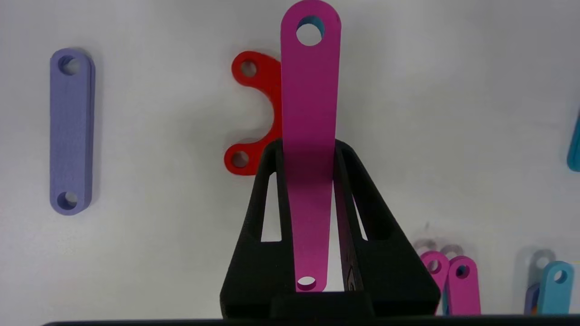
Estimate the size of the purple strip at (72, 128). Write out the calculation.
True span: about 8.9 cm
Opposite edges: (72, 48), (72, 214)
Span in pixels = 214 - 48 = 166 px
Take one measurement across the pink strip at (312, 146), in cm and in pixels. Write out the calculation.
True span: about 2.1 cm
Opposite edges: (282, 146), (335, 146)
Span in pixels = 335 - 282 = 53 px
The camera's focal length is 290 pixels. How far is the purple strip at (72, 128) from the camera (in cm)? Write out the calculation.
Distance = focal length * true span / span in pixels = 290 * 8.9 / 166 = 15.5 cm
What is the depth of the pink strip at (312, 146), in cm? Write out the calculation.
Distance = focal length * true span / span in pixels = 290 * 2.1 / 53 = 11.5 cm
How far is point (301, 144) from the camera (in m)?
0.117
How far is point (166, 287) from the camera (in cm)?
17.6
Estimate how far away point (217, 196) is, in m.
0.174
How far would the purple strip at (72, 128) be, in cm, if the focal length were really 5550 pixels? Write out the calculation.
Distance = focal length * true span / span in pixels = 5550 * 8.9 / 166 = 297.6 cm
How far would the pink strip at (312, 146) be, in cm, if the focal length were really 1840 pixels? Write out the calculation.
Distance = focal length * true span / span in pixels = 1840 * 2.1 / 53 = 72.9 cm
